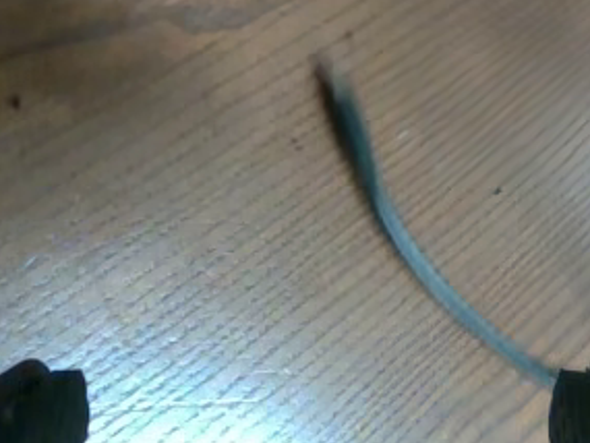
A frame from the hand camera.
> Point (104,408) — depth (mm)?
Looks like 169 mm.
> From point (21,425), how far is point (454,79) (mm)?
Straight line: 176 mm.
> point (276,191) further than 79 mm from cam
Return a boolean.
true
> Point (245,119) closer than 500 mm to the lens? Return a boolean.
true
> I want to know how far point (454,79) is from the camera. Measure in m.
Looks like 0.221 m.
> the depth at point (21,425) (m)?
That's 0.086 m.
